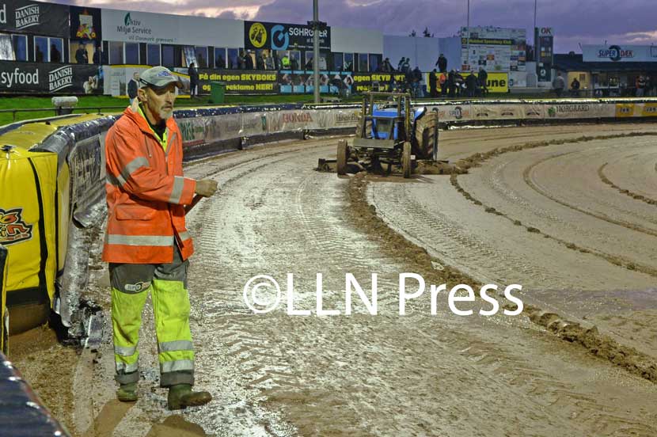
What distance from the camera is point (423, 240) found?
10.6 meters

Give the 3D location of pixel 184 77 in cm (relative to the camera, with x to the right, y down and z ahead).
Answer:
(-620, -606, 3581)

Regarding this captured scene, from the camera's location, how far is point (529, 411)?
4.88 meters

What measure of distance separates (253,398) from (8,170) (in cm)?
249

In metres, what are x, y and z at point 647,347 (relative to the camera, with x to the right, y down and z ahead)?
(2.38, 0.96, 6.22)

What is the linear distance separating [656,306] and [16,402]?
6.61 meters

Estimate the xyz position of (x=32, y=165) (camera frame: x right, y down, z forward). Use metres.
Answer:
(-2.17, -0.39, 6.13)

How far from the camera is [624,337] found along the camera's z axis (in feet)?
21.3

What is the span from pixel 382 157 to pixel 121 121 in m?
13.7

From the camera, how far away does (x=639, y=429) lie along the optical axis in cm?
464

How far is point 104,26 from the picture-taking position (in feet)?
128

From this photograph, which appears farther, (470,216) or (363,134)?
(363,134)

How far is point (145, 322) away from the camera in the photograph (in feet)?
22.1

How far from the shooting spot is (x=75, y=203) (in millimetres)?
8570

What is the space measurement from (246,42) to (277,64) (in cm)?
209

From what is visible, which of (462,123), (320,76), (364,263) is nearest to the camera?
(364,263)

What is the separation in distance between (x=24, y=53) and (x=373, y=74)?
23.1 metres

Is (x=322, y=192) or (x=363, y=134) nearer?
(x=322, y=192)

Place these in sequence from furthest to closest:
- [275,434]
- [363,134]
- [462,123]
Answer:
[462,123]
[363,134]
[275,434]

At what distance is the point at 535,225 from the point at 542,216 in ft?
2.88

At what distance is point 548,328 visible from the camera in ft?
22.0

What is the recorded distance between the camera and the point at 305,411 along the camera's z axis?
190 inches
